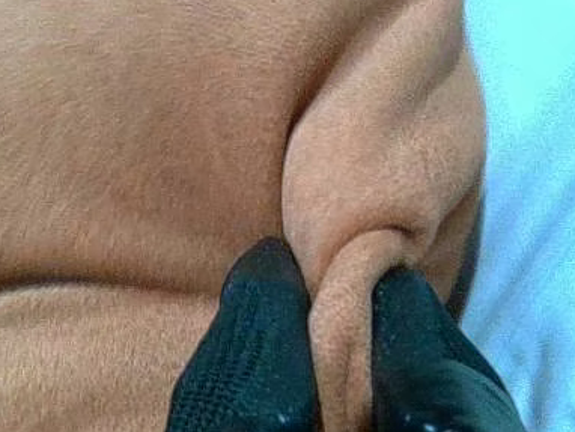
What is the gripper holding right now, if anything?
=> A fold of orange-brown fabric
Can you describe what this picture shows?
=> Two dark gripper fingers are pinching a fold of soft, orange-brown fabric, with a pale blue surface visible on the right.
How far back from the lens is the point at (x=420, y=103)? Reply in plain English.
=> The camera is 107 mm from the point at (x=420, y=103).
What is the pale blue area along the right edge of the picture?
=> A light blue, wrinkled sheet-like surface
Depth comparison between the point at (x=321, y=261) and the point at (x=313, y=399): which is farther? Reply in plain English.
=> Farther: the point at (x=321, y=261)
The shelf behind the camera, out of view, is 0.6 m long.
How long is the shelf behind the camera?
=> The shelf behind the camera is 0.6 m long.
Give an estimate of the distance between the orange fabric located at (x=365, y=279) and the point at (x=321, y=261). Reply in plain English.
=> roughly 8 mm
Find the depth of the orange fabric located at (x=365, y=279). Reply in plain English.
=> It's about 82 mm away.
